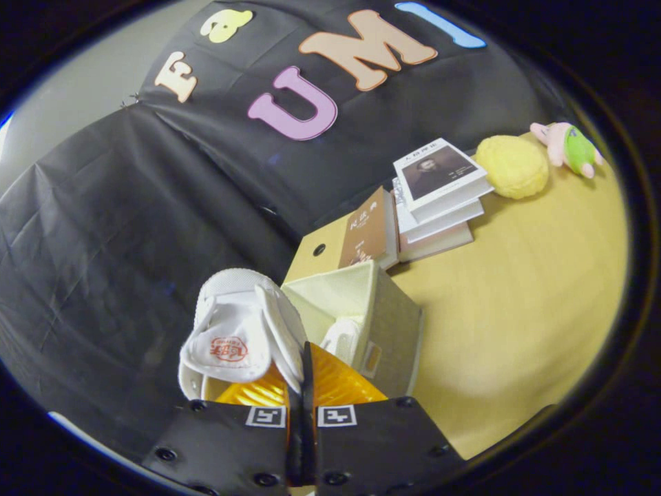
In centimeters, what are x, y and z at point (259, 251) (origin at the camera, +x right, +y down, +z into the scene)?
(-31.9, 1.5, 98.0)

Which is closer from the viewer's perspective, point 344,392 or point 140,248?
point 344,392

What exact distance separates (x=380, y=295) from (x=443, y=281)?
192 millimetres

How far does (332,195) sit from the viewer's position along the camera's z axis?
3.279ft

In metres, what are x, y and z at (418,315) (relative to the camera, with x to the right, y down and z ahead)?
(0.149, 0.124, 0.339)

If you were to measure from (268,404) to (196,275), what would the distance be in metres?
0.827

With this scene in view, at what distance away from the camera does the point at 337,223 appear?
87.6 centimetres

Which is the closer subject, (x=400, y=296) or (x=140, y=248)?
(x=400, y=296)

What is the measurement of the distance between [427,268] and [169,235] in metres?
0.865

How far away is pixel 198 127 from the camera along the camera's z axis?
82.4cm

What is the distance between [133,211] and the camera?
0.620 metres

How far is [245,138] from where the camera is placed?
0.860 meters

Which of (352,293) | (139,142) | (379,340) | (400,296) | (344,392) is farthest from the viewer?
(139,142)

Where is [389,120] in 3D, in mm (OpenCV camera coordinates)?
(226, -522, 673)

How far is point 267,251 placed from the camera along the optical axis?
100.3cm

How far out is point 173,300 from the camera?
25.44 inches

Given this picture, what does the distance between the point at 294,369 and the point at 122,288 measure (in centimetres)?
81.4

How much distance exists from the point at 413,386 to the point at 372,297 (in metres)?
0.189

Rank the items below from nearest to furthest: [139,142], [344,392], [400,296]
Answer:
[344,392], [400,296], [139,142]

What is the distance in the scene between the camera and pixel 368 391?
0.083 metres

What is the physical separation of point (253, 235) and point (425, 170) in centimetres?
78.4

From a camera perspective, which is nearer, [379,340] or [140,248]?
[379,340]

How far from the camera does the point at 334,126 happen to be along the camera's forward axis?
751mm
